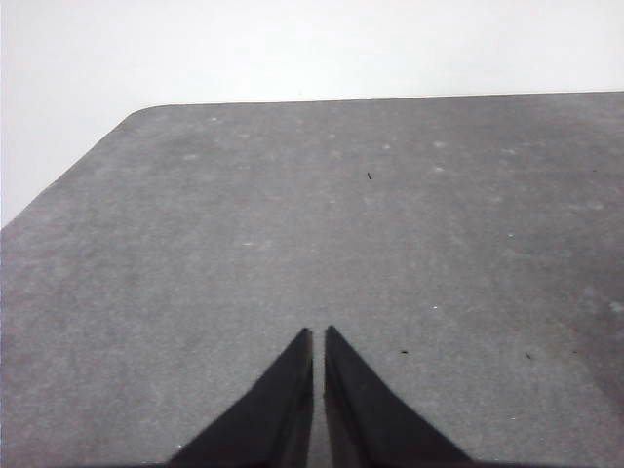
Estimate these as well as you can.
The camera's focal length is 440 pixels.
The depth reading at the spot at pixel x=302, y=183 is 46.7 centimetres.
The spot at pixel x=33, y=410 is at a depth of 24.3 centimetres.
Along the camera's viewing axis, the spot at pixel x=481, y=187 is 45.0 centimetres out.
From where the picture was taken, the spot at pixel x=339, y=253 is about 35.9 centimetres away.
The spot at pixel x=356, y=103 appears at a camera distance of 69.6 centimetres.
